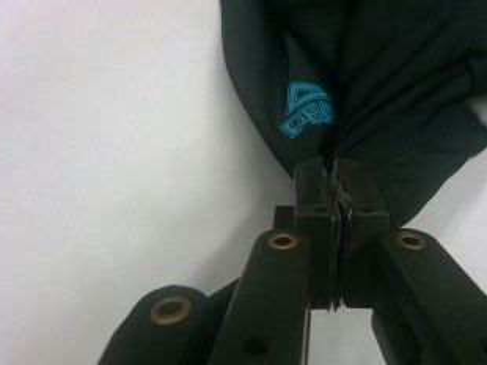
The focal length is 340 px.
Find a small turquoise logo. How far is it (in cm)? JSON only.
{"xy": [310, 109], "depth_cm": 13.9}
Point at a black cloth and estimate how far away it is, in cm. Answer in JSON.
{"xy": [360, 63], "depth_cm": 15.6}
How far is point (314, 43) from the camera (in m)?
0.154
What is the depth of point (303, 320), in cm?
5.4
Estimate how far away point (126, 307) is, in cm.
12.7
